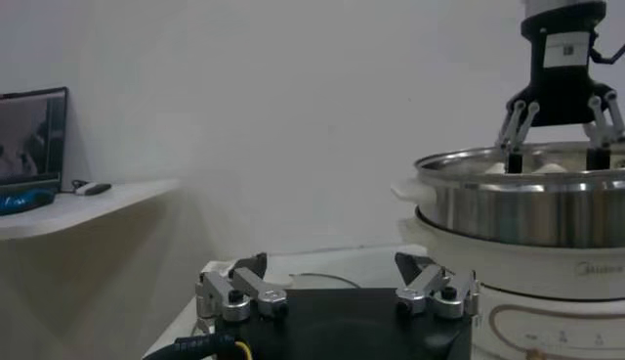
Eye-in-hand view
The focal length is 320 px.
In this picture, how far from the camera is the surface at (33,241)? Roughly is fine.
82 centimetres

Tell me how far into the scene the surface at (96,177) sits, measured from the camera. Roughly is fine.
77 centimetres

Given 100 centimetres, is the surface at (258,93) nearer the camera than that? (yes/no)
yes

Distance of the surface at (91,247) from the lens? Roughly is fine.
82 centimetres

